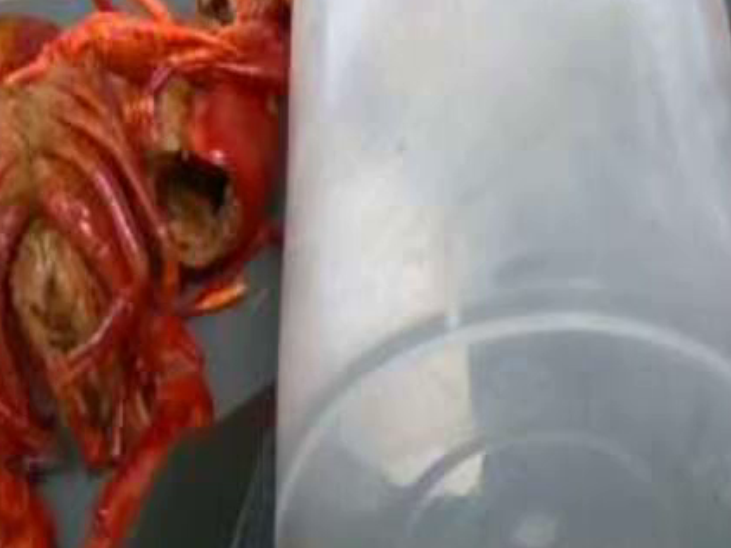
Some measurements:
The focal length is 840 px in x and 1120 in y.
Which object, point (247, 251) or point (31, 452), has more distance to the camera?
Answer: point (247, 251)
How far from the camera would you say point (54, 365) is? In cm, please.
Answer: 15.0
Is the camera more than 26 cm away from point (247, 204)?
Answer: No
Find the depth of point (104, 220). In cm, please.
Answer: 16.2
Based on this photo, what's the distance between point (247, 204) and point (247, 251)? In cm, please.
Answer: 0.8
Identify whichever of point (175, 346) and point (189, 204) lies farther from the camera.
Answer: point (189, 204)
